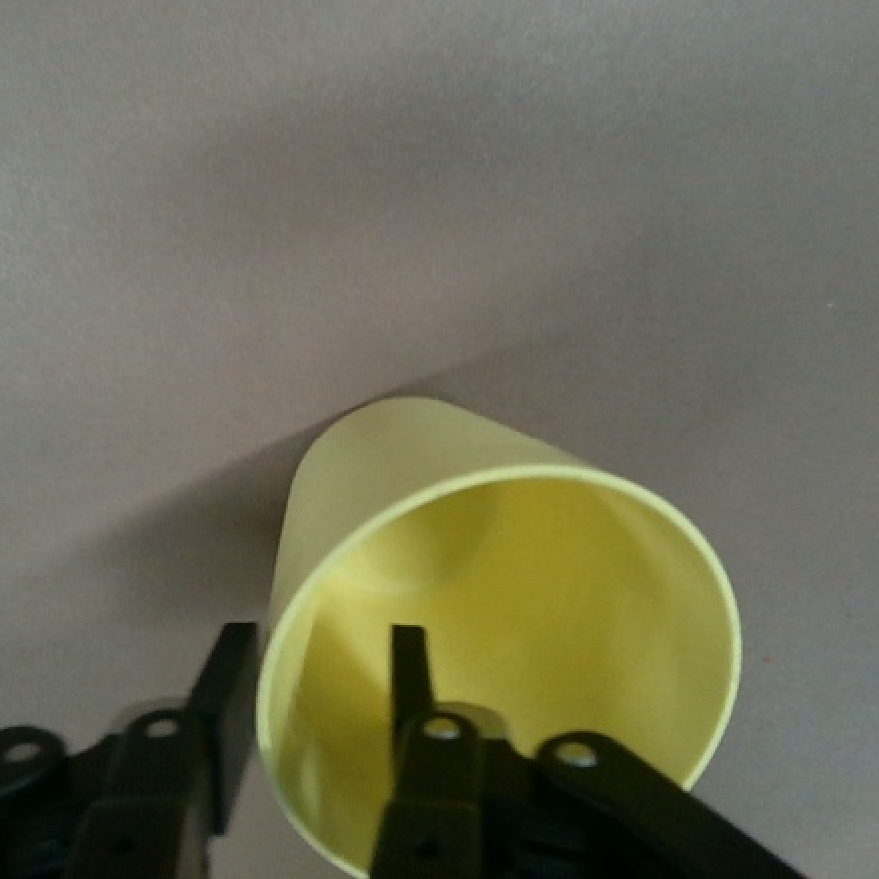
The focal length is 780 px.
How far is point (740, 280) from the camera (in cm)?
19.6
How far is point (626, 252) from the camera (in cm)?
18.9
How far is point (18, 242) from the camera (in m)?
0.166
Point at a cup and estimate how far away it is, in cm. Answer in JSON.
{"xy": [570, 598], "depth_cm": 16.7}
